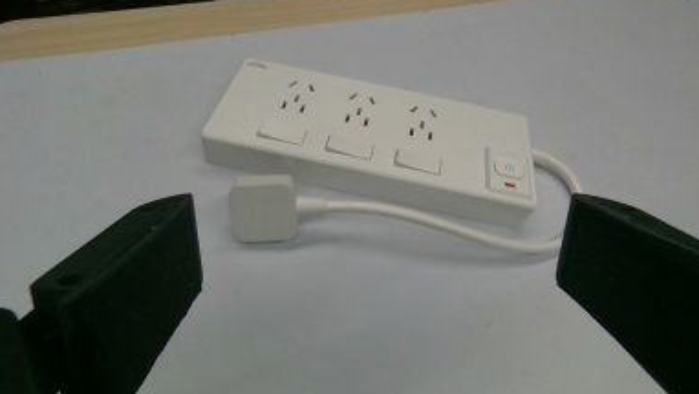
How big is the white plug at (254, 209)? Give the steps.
Real span: about 3.6 cm
Edges: (229, 211), (295, 207)
Span in pixels = sqrt((295 - 229)^2 + (211 - 207)^2) = 66 px
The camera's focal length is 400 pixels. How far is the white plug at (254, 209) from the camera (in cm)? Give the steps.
Distance = focal length * real span / span in pixels = 400 * 3.6 / 66 = 21.8 cm
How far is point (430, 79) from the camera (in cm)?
34.4
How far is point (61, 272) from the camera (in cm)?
6.3
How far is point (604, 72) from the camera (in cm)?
38.0
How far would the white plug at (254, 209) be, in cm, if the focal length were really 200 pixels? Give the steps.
Distance = focal length * real span / span in pixels = 200 * 3.6 / 66 = 10.9 cm
